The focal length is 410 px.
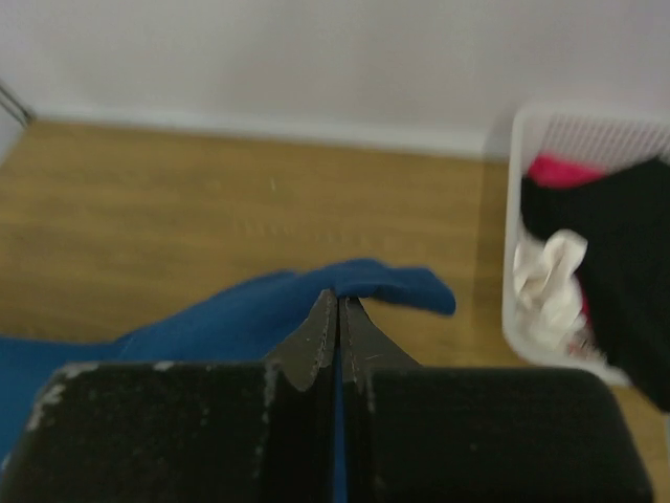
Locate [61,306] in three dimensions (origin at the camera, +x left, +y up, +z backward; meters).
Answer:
(0.413, -0.089, -0.600)

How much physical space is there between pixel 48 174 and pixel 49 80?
17.7 centimetres

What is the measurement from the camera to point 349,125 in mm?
686

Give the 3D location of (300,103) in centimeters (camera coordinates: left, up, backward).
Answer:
(6.3, 23.5, -66.6)

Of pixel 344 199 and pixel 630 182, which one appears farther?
pixel 344 199

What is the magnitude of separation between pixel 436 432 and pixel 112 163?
0.821 meters

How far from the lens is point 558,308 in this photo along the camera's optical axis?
1.323ft

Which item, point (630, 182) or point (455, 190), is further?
point (455, 190)

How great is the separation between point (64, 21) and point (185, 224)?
0.358 metres

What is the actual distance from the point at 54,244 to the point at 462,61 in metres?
0.679

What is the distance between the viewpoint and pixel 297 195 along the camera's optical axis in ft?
2.131

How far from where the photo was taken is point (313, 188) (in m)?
0.653

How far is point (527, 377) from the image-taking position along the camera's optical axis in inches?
1.54

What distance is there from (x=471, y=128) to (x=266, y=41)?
33.4 cm

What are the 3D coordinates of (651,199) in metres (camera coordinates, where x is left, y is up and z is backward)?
(-0.357, 0.054, -0.463)

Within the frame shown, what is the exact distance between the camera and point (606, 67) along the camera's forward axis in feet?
1.686

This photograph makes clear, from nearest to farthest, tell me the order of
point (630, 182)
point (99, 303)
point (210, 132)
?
point (630, 182) < point (99, 303) < point (210, 132)

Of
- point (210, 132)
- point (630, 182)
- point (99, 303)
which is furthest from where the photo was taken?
point (210, 132)

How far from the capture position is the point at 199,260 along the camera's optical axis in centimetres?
61.2

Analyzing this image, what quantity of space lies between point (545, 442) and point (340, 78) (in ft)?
2.070

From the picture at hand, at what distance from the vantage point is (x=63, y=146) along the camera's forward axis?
2.492ft

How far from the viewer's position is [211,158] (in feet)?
2.314

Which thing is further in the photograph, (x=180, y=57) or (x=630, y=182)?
(x=180, y=57)
